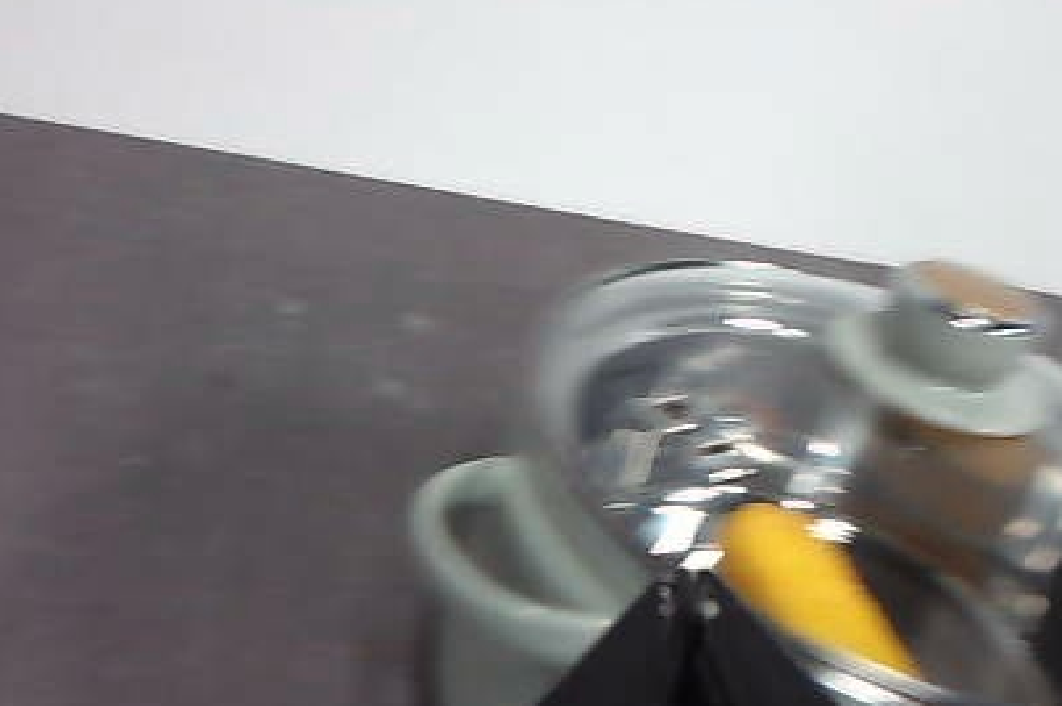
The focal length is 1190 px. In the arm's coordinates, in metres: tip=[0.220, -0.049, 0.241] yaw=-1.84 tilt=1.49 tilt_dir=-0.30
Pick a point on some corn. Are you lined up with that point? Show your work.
Corn: at (812, 583)
Where the gripper would land if lowered straight down: below the picture
Offset right in the picture ≈ 0.080 m
Offset up in the picture ≈ 0.217 m
Picture right, in the arm's axes = (cos(yaw), sin(yaw)) = (cos(-1.84), sin(-1.84)) = (-0.266, -0.964)
Picture up, in the arm's axes = (-sin(yaw), cos(yaw)) = (0.964, -0.266)
Move = offset right × picture right + offset up × picture up = 0.080 × (-0.266, -0.964) + 0.217 × (0.964, -0.266) = (0.188, -0.135) m
Goal = tip + move = (0.220, -0.049) + (0.188, -0.135) = (0.408, -0.184) m
Distance to move = √(0.188² + (-0.135)²) = 0.231 m
Lined up (within 0.02 m)? 0.231 ≥ 0.02, so no
